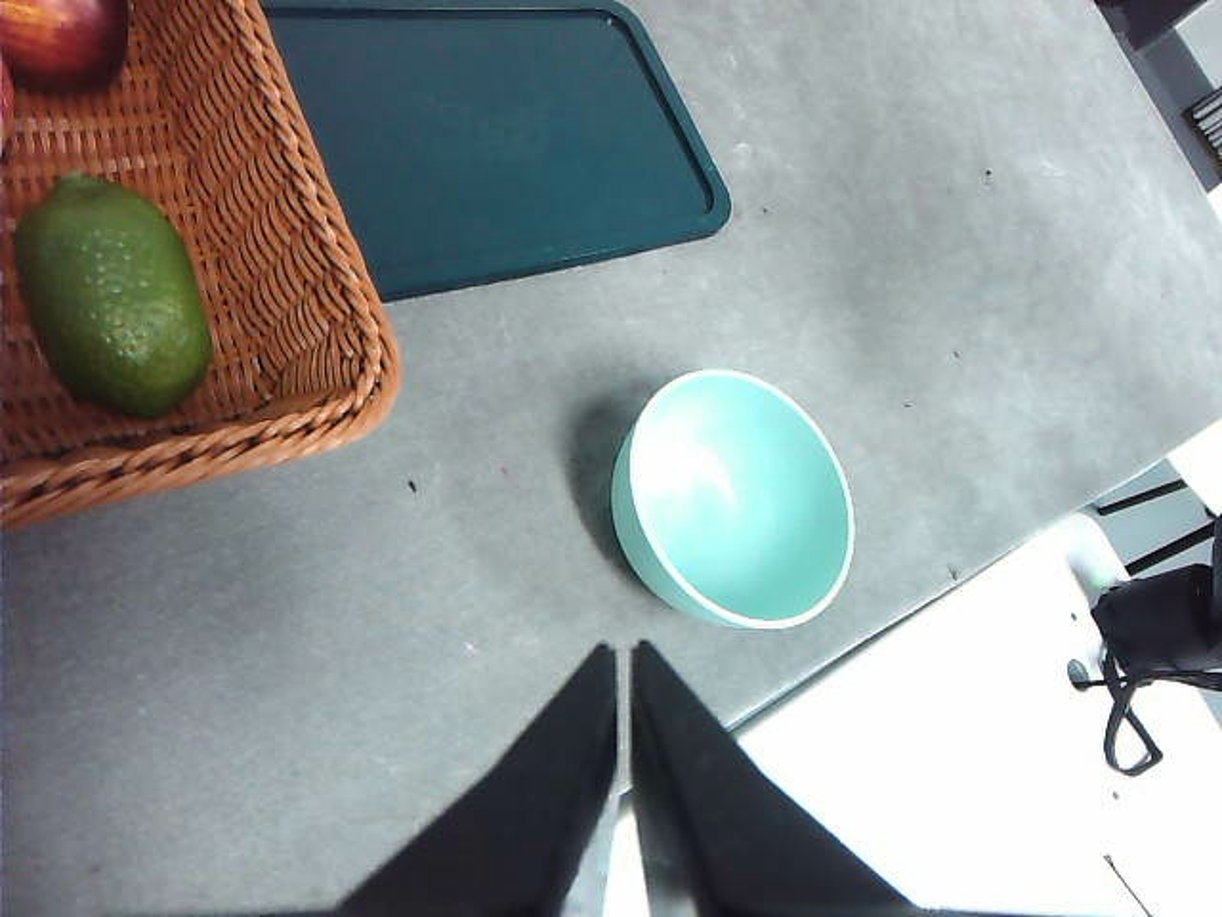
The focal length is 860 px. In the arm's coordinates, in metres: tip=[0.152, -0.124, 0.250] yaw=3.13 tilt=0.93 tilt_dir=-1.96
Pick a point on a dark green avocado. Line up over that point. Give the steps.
Dark green avocado: pixel (113, 291)
Spot straight below the gripper: (341, 818)
Offset right in the image ~ -0.104 m
Offset up in the image ~ 0.145 m
Image right, in the arm's axes = (cos(yaw), sin(yaw)) = (cos(3.13), sin(3.13)) = (-1.000, 0.012)
Image up, in the arm's axes = (-sin(yaw), cos(yaw)) = (-0.012, -1.000)
Move = offset right * image right + offset up * image up = -0.104 * (-1.000, 0.012) + 0.145 * (-0.012, -1.000) = (0.102, -0.146) m
Goal = tip + move = (0.152, -0.124) + (0.102, -0.146) = (0.254, -0.270) m
Length of the move = sqrt(0.102**2 + (-0.146)**2) = 0.178 m
Already lined up (within 0.02 m)? 0.178 >= 0.02, so no
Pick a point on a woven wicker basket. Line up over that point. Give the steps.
Woven wicker basket: pixel (289, 287)
Spot straight below the gripper: (341, 818)
Offset right in the image ~ -0.054 m
Offset up in the image ~ 0.183 m
Image right, in the arm's axes = (cos(yaw), sin(yaw)) = (cos(3.13), sin(3.13)) = (-1.000, 0.012)
Image up, in the arm's axes = (-sin(yaw), cos(yaw)) = (-0.012, -1.000)
Move = offset right * image right + offset up * image up = -0.054 * (-1.000, 0.012) + 0.183 * (-0.012, -1.000) = (0.052, -0.184) m
Goal = tip + move = (0.152, -0.124) + (0.052, -0.184) = (0.204, -0.308) m
Length of the move = sqrt(0.052**2 + (-0.184)**2) = 0.191 m
Already lined up (within 0.02 m)? 0.191 >= 0.02, so no
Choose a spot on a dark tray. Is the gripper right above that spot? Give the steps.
Dark tray: pixel (487, 125)
Spot straight below the gripper: (341, 818)
Offset right in the image ~ 0.023 m
Offset up in the image ~ 0.339 m
Image right, in the arm's axes = (cos(yaw), sin(yaw)) = (cos(3.13), sin(3.13)) = (-1.000, 0.012)
Image up, in the arm's axes = (-sin(yaw), cos(yaw)) = (-0.012, -1.000)
Move = offset right * image right + offset up * image up = 0.023 * (-1.000, 0.012) + 0.339 * (-0.012, -1.000) = (-0.027, -0.339) m
Goal = tip + move = (0.152, -0.124) + (-0.027, -0.339) = (0.125, -0.463) m
Length of the move = sqrt((-0.027)**2 + (-0.339)**2) = 0.340 m
Lined up (within 0.02 m)? 0.340 >= 0.02, so no
